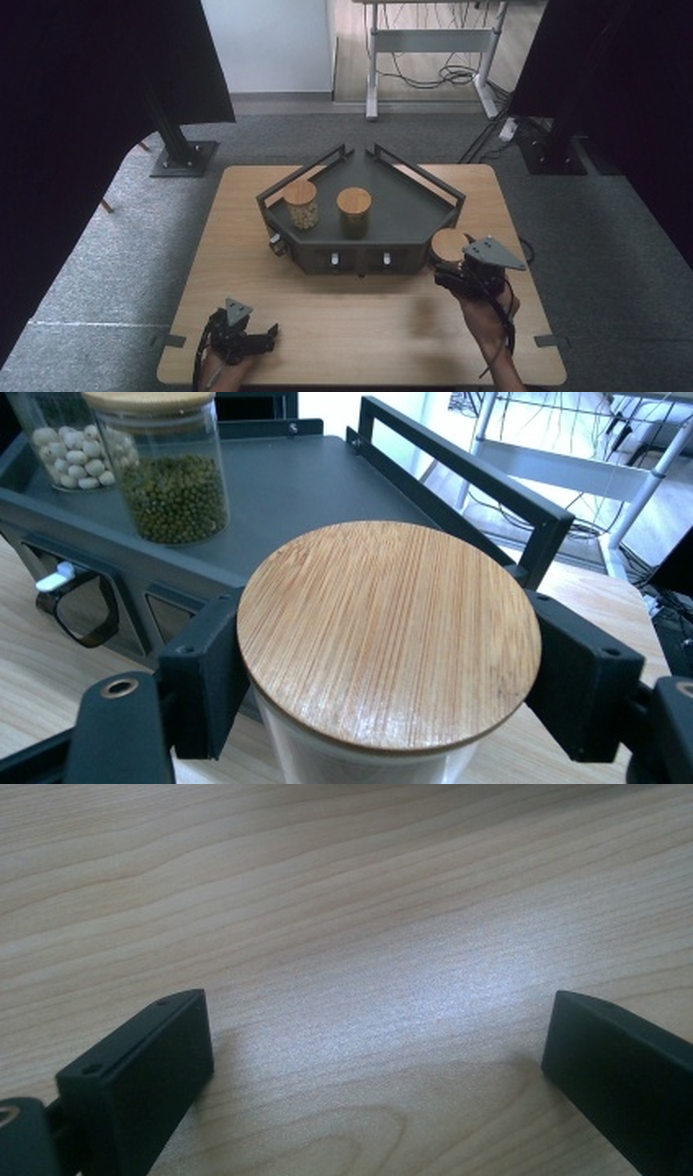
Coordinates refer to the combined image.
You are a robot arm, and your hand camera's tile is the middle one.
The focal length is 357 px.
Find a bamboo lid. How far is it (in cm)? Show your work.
Position in the image: (390, 637)
Endpoints: (239, 637), (540, 637)
Size in pixels = 540 - 239 = 301 px
Actual size ≈ 6.2 cm
Depth = focal length × actual size / size in pixels = 357 × 6.2 / 301 = 7.4 cm
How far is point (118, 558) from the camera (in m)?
0.189
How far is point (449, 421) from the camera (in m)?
3.153
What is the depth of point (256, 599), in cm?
7.9
